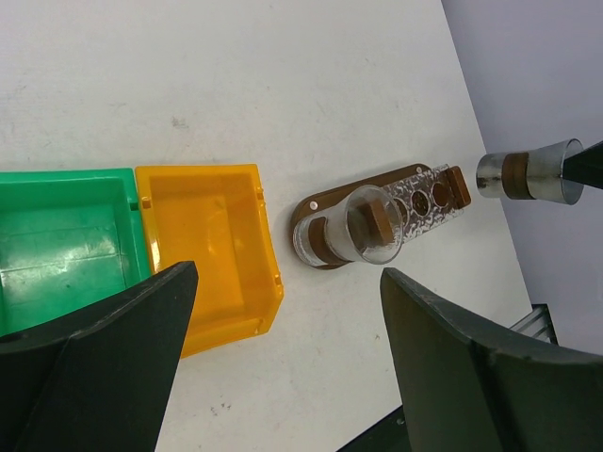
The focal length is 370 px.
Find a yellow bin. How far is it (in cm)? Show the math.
Pixel: (199, 171)
Edge pixels: (193, 166), (230, 341)
Span in pixels = sqrt((230 - 193)^2 + (341 - 166)^2) = 179 px
Real span: about 18.0 cm
Distance = focal length * real span / span in pixels = 370 * 18.0 / 179 = 37.2 cm
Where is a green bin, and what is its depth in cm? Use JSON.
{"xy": [66, 180], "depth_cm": 29.1}
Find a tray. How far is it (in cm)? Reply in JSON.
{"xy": [316, 201], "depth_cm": 47.9}
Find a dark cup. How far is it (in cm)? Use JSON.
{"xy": [523, 173], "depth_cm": 46.3}
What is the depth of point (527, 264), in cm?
78.8
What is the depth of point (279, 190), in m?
0.484
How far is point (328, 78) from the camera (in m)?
0.563
